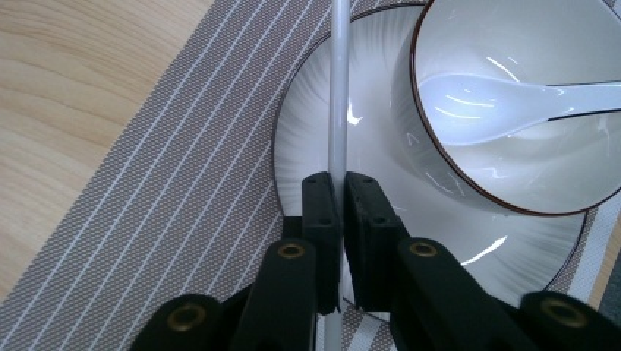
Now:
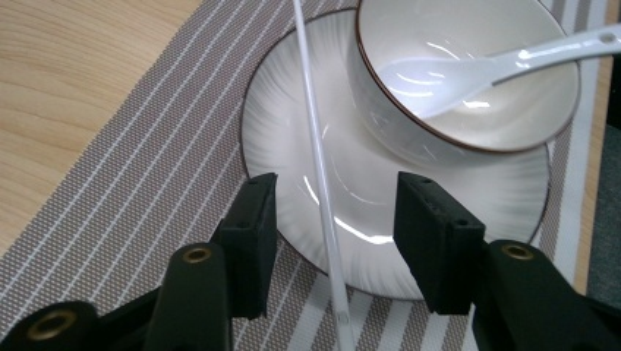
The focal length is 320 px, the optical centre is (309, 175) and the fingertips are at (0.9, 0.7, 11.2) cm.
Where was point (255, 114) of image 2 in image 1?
[288, 125]
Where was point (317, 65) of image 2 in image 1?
[357, 65]
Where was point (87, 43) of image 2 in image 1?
[110, 21]
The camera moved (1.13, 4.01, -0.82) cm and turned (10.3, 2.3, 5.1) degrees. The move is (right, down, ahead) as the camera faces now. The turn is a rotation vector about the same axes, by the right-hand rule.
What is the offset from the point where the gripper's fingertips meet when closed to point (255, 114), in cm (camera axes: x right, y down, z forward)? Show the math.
Match in image 1: (288, 125)
Lens distortion: small
Without the rotation = (288, 125) rotated by (-10.3, -2.3, -5.1) degrees = (274, 185)
Parallax in y = 185 - 114 = 71 px
Pixels from centre = 185 - 175 = 10 px
Depth = (focal length · move down - pixels from centre · move ahead) / parallax = (320 · 4.01 - 10 · (-0.82)) / 71 = (1283.2 - (-8.2)) / 71 = 1291.4 / 71 = 18.2 cm
Right of the camera = (x - centre x) · depth / focal length = (255 - 309) · 18.2 / 320 = -3.1 cm
Down from the camera = (y - centre y) · depth / focal length = (114 - 175) · 18.2 / 320 = -3.5 cm
From the fingertips = (right, down, depth) - fingertips = (-3.1, -3.5, 18.2) - (0.9, 0.7, 11.2) = (-4.0, -4.2, 7.0) cm
Would closing now pinch that exact spot? no
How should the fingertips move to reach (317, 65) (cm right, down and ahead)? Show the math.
Match in image 1: (357, 65)
Lens distortion: small
Without the rotation = (357, 65) rotated by (-10.3, -2.3, -5.1) degrees = (335, 123)
Parallax in y = 123 - 65 = 58 px
Pixels from centre = 123 - 175 = -52 px
Depth = (focal length · move down - pixels from centre · move ahead) / parallax = (320 · 4.01 - (-52) · (-0.82)) / 58 = (1283.2 - 42.64) / 58 = 1240.56 / 58 = 21.4 cm
Right of the camera = (x - centre x) · depth / focal length = (317 - 309) · 21.4 / 320 = 0.5 cm
Down from the camera = (y - centre y) · depth / focal length = (65 - 175) · 21.4 / 320 = -7.4 cm
From the fingertips = (right, down, depth) - fingertips = (0.5, -7.4, 21.4) - (0.9, 0.7, 11.2) = (-0.4, -8.1, 10.2) cm
Would closing now pinch that exact spot? no
